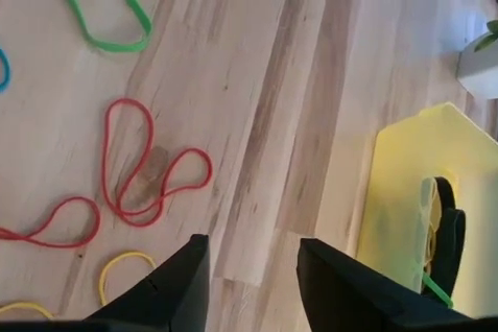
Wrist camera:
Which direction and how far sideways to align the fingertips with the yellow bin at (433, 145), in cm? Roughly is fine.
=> Right by 17 cm
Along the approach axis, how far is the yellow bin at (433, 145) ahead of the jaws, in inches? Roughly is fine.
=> 8 in
